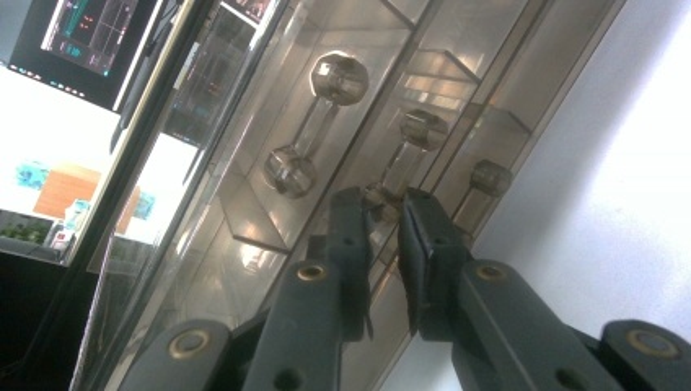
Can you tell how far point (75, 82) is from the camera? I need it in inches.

Approx. 49.5 in.

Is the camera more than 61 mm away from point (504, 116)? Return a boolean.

True

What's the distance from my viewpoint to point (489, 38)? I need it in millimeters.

Approx. 104 mm.

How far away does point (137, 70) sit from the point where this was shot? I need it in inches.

Approx. 51.6 in.

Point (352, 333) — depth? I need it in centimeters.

Approx. 6.9 cm.

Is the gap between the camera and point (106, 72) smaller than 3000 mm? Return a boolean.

True

